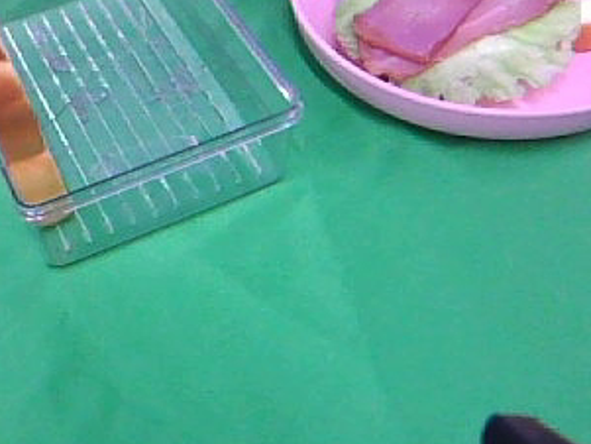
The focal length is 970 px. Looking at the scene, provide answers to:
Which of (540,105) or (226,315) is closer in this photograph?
(226,315)

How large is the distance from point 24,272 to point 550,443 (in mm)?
346

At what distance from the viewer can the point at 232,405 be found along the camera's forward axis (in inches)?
15.32

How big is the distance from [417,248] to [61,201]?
0.520 ft

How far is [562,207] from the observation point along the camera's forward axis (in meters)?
0.457

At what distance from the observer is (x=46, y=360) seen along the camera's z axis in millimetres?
398

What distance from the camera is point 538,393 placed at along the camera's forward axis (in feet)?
1.307

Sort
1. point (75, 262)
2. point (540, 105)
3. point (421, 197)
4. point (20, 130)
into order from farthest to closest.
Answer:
point (540, 105)
point (421, 197)
point (75, 262)
point (20, 130)

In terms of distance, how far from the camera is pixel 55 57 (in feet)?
1.683

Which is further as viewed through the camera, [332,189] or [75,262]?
[332,189]

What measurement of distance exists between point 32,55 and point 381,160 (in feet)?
0.645

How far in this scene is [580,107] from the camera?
0.459 meters

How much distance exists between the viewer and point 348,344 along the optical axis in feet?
1.340

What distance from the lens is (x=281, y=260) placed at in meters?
0.434

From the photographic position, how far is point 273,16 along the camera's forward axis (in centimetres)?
53.5

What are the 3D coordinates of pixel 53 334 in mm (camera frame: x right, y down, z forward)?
(-103, 48, 406)

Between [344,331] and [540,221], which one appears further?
[540,221]

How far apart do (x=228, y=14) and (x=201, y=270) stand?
0.123 m

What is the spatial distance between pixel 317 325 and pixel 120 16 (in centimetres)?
22.4

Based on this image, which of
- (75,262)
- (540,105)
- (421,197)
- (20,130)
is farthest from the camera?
(540,105)

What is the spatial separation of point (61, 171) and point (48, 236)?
47mm

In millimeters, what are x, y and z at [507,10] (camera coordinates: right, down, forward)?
(100, -101, 483)

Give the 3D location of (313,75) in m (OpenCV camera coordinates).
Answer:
(0.009, -0.076, 0.507)
